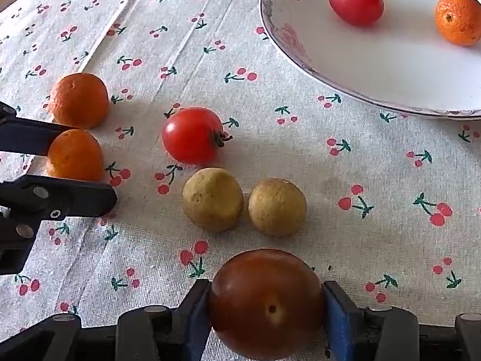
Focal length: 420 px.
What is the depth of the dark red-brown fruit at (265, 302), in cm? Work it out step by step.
Physical span ~ 3.5 cm
Edges: (260, 249), (271, 360)
Apparent span = sqrt((271 - 260)**2 + (360 - 249)**2) = 112 px
Depth = focal length * physical span / apparent span = 420 * 3.5 / 112 = 13.1 cm
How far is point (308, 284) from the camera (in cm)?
12.6
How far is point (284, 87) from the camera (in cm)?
23.0
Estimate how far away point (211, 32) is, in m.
0.262
